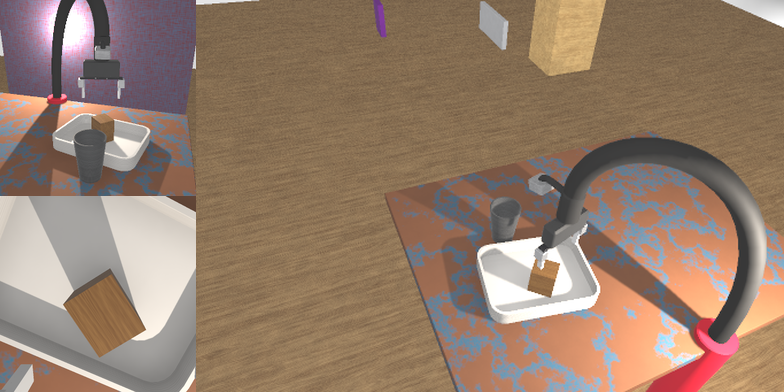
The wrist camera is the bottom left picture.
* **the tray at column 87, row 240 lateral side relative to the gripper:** left
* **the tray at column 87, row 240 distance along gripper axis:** 135 mm
